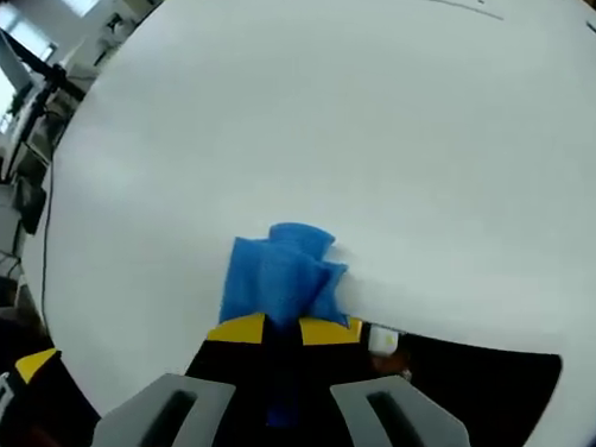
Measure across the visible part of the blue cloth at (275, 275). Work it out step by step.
Physical size ≈ 5.7 cm
Endpoints: (227, 275), (341, 275)
Size in the image = 341 - 227 = 114 px
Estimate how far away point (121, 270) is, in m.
0.20
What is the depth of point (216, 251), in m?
0.17
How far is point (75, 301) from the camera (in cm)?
21.4
